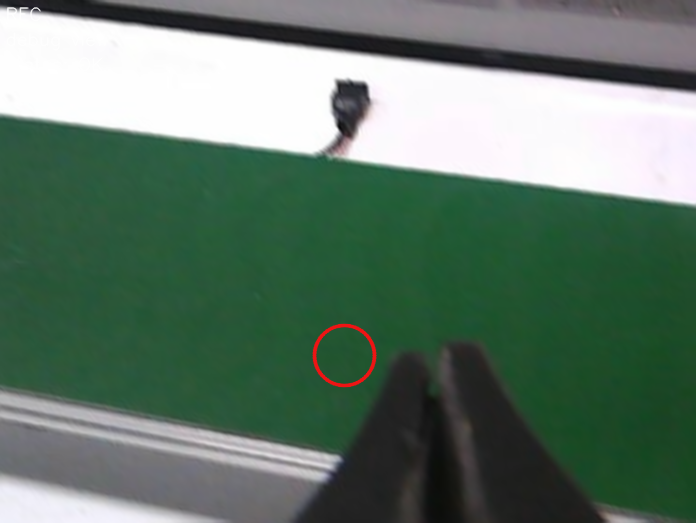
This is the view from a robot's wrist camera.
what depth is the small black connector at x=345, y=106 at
It's 55.1 cm away.
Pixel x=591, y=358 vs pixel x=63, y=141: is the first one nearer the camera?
Yes
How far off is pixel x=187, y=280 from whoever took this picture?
Somewhere near 39.5 cm.
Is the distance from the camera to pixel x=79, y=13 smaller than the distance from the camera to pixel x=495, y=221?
No
